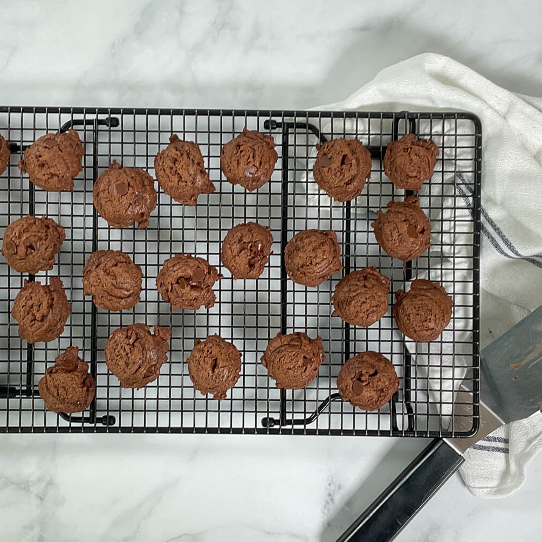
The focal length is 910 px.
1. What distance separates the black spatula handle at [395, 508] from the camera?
27 in
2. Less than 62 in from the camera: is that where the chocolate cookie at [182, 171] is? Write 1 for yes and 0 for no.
1
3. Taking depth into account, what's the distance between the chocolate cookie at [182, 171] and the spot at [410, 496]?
12 in
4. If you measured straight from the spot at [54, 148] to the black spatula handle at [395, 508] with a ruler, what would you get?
15 in
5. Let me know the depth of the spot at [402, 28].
29 in
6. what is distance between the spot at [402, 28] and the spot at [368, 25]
1 in
